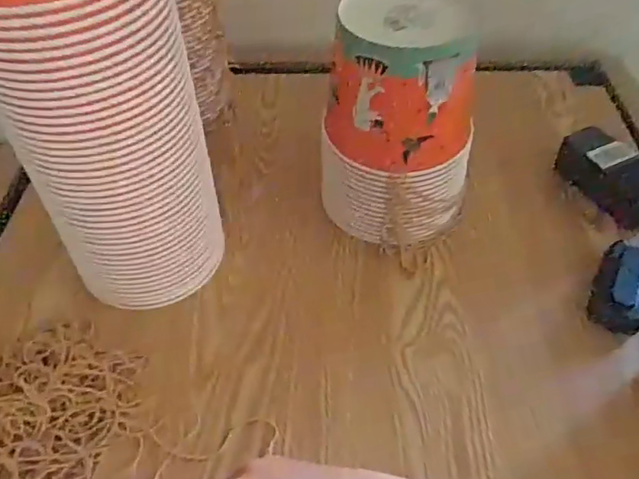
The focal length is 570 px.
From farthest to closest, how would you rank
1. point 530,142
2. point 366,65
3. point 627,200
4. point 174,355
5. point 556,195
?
point 530,142, point 556,195, point 627,200, point 174,355, point 366,65

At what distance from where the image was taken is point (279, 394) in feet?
1.78

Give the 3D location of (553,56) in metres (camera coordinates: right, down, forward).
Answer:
(0.361, -0.282, 0.887)

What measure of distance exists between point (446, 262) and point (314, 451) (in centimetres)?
25.6

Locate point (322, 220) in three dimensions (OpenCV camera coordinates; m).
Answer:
(0.003, -0.022, 0.680)

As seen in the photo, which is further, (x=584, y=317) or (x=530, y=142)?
(x=530, y=142)

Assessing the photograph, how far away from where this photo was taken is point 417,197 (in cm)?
59.7

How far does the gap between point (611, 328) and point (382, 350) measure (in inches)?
9.11

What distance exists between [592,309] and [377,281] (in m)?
0.22

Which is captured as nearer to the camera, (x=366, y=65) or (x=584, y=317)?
(x=366, y=65)

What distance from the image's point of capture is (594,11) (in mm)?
839

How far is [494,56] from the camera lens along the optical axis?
973mm

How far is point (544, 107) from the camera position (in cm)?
85.0

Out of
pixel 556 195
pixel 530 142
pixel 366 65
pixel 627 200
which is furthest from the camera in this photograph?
pixel 530 142

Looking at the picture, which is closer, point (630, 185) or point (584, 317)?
point (584, 317)

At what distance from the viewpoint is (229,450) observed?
0.51m

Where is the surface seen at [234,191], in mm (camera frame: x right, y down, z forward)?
(-110, -62, 732)

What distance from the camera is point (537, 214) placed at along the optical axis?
2.440 feet

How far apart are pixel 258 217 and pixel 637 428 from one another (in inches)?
17.39

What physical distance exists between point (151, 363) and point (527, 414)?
14.09 inches

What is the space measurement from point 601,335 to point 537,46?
20.67 inches

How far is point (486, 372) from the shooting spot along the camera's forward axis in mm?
557

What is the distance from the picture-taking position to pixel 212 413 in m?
0.53
